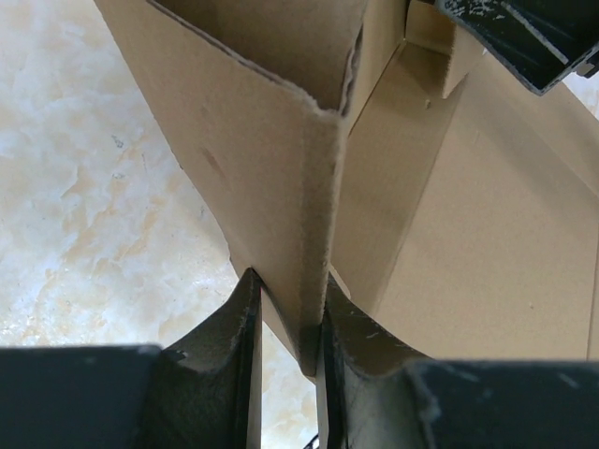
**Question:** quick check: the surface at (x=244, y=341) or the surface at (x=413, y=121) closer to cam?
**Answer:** Should be the surface at (x=244, y=341).

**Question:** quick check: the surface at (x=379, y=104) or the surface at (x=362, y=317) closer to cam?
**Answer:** Should be the surface at (x=362, y=317).

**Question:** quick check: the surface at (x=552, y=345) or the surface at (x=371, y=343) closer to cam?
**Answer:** Should be the surface at (x=371, y=343).

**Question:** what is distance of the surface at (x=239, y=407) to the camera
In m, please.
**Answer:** The surface at (x=239, y=407) sits about 0.080m away.

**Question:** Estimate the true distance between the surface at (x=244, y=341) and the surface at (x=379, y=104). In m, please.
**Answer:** ~0.229m

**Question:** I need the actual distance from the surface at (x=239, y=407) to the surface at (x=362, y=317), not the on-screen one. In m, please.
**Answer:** It's about 0.035m.

